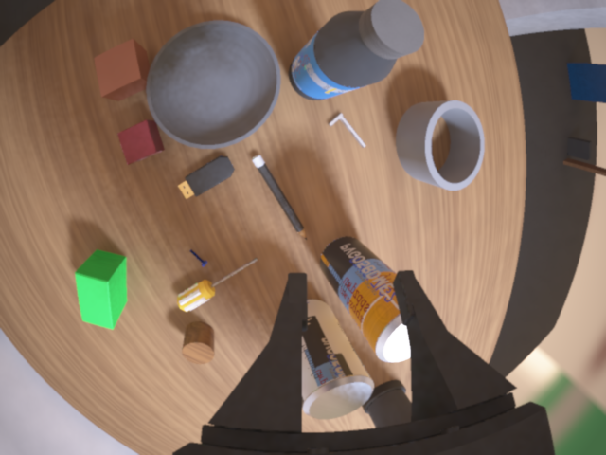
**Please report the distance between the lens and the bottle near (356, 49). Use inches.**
4.3in

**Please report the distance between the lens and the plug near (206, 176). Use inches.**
8.3in

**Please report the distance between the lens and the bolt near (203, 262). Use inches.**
9.5in

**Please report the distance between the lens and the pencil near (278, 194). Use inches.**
9.2in

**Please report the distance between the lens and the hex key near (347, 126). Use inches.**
9.1in

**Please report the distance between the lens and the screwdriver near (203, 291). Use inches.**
9.3in

